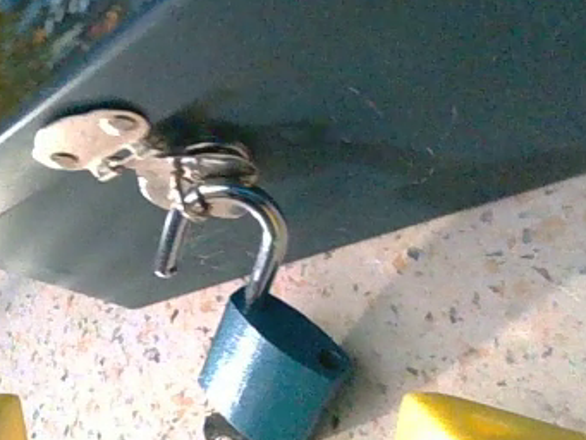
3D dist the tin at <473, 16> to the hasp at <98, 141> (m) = 0.055
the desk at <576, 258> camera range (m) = 0.112
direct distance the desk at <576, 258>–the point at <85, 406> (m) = 0.138
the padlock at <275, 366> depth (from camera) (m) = 0.121
